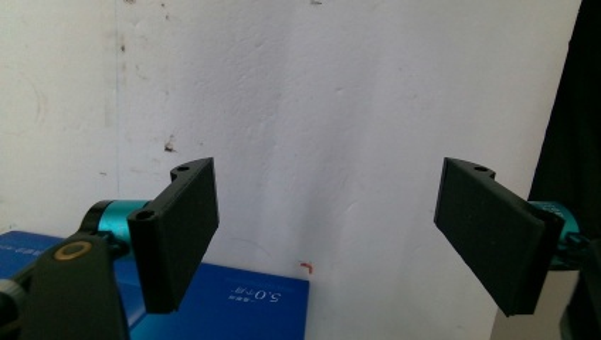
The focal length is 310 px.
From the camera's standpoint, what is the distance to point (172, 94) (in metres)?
0.218

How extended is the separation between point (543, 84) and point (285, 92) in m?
0.169

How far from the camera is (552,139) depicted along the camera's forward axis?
234mm

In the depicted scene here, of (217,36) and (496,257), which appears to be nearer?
(496,257)

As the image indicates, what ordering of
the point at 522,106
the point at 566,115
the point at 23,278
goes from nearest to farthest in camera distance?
1. the point at 23,278
2. the point at 522,106
3. the point at 566,115

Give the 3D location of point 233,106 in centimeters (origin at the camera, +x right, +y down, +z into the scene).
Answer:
(-4.7, -4.4, 21.6)

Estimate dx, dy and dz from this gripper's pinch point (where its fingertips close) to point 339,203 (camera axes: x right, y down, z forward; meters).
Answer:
(0.018, 0.017, 0.110)

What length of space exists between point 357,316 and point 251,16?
233mm

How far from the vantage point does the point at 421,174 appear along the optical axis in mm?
215

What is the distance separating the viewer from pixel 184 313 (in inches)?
7.26

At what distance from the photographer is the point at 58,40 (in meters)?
0.217

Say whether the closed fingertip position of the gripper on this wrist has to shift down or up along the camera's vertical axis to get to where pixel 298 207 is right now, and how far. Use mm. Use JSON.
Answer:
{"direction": "down", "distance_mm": 20}

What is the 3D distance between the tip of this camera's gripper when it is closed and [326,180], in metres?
0.108

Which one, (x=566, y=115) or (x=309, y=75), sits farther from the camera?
(x=566, y=115)

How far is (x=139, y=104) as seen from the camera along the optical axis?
22.1cm

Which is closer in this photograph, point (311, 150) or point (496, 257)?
point (496, 257)

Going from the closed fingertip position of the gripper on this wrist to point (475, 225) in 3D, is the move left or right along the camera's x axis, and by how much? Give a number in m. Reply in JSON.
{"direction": "right", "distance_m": 0.040}

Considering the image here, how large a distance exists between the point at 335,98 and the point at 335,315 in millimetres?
165

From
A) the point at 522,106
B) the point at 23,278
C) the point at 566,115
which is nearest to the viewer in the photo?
the point at 23,278

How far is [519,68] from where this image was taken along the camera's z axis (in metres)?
0.198

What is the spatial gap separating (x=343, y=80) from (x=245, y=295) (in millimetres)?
159

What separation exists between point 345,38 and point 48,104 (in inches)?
8.68

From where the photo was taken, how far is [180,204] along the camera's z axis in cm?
8.0

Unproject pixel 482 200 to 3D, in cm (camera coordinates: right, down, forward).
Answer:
(5.0, 0.8, 8.4)

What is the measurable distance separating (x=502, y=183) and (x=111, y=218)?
232 mm

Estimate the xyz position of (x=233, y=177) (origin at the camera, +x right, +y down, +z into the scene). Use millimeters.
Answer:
(-49, 6, 226)

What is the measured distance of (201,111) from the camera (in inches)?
8.59
